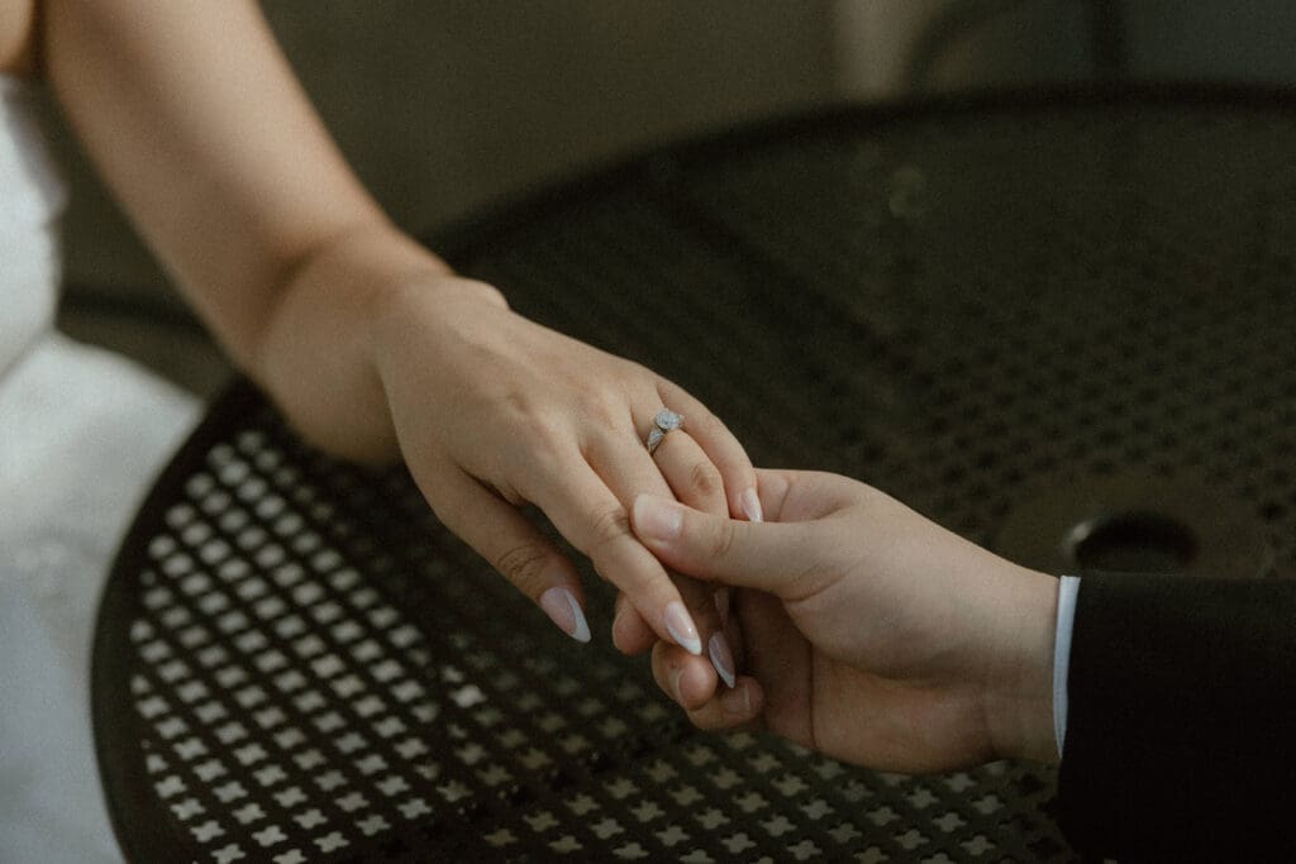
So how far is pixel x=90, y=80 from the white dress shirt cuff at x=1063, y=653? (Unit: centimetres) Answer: 53
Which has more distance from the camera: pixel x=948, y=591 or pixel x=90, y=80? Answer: pixel x=90, y=80
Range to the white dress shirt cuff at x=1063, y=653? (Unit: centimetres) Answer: 80
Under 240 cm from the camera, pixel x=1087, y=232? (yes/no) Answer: Yes.
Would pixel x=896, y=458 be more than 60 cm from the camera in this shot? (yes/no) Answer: Yes.
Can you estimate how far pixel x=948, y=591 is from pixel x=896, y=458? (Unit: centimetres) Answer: 18
